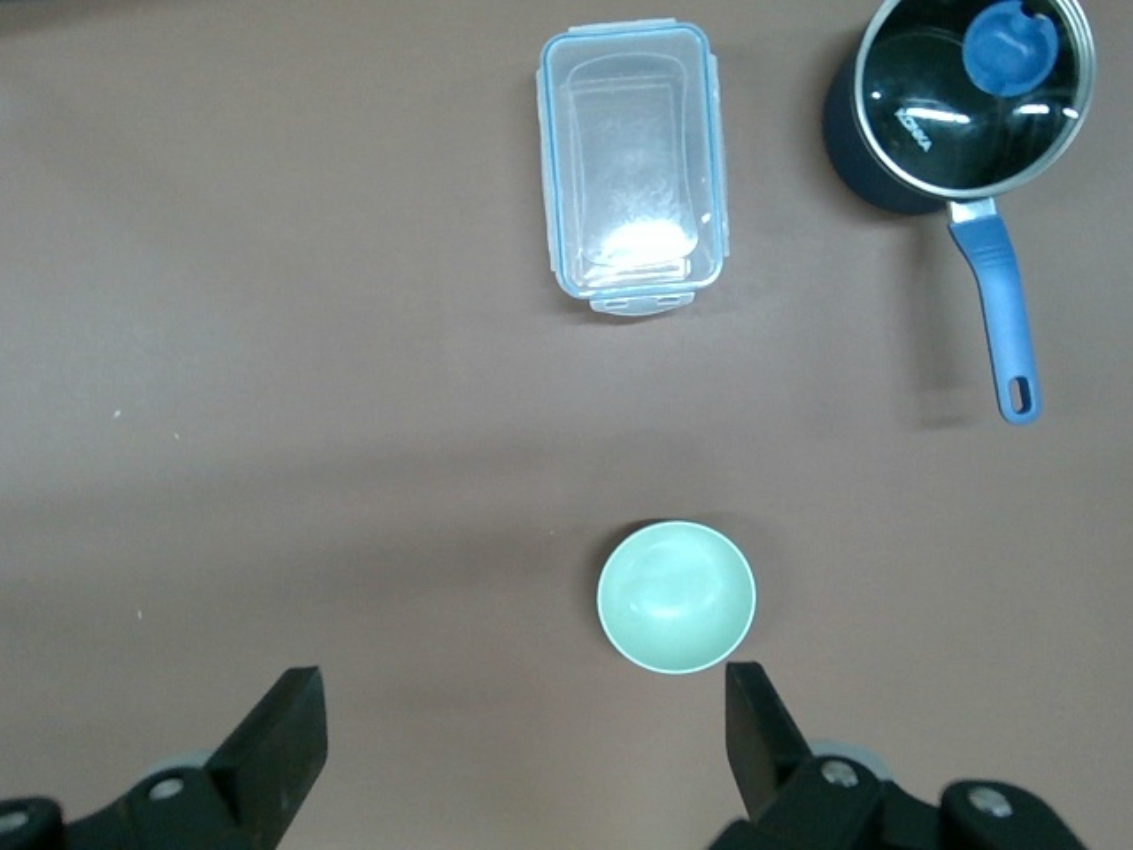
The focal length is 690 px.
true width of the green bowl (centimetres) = 13.9
